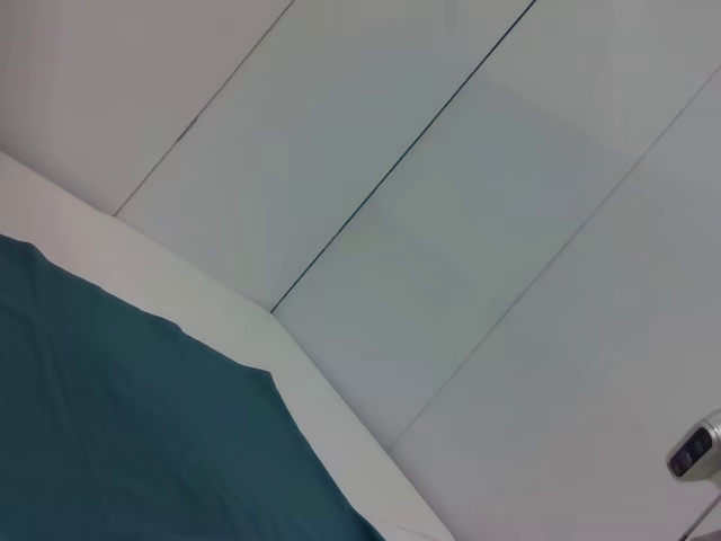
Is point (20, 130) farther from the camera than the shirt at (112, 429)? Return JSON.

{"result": true}

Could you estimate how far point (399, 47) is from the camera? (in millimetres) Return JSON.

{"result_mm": 1169}

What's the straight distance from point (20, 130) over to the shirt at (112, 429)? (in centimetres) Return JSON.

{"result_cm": 56.6}

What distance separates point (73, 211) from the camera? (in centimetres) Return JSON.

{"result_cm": 91.6}

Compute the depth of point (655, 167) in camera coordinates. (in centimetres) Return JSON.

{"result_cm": 103.4}

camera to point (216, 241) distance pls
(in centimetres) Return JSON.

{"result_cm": 118.0}

